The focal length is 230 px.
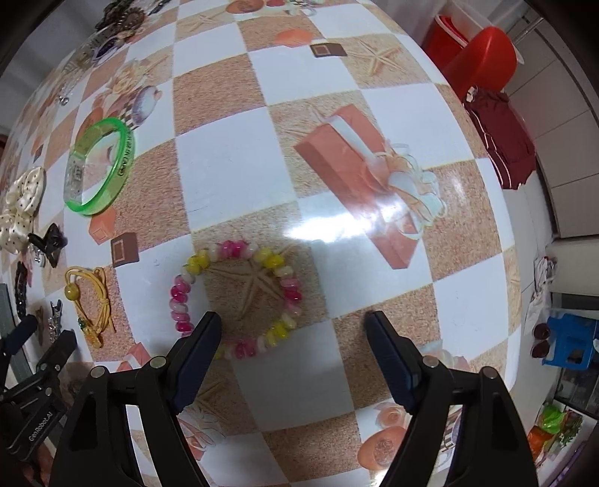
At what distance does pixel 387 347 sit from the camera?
0.08 m

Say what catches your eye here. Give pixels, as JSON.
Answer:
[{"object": "beaded bracelet", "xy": [235, 300]}]

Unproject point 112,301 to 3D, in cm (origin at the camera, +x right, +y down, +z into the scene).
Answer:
(-12.5, 3.1, 12.0)

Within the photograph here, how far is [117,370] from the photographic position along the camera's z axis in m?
0.12

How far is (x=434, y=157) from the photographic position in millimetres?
117

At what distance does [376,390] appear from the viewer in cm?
11.8

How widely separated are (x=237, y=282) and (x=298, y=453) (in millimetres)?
128

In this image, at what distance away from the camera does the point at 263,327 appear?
4.73 inches

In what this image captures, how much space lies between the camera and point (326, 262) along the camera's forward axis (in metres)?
0.12

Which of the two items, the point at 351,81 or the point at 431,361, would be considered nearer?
the point at 431,361

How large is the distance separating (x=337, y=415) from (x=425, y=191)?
0.15m

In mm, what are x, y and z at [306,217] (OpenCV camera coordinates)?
(7, -20, 121)

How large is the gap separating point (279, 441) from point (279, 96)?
0.746 ft

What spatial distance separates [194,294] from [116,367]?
0.10 metres

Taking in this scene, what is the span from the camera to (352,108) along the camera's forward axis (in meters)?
0.12

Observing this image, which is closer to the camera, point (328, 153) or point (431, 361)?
point (431, 361)

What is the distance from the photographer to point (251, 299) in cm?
12.1
